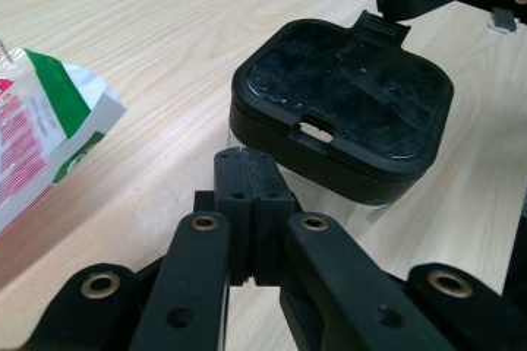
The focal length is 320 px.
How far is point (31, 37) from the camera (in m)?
0.272
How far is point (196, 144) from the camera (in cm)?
21.3
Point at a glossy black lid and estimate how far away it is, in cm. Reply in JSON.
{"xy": [340, 88], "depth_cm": 11.5}
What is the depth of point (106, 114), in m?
0.097
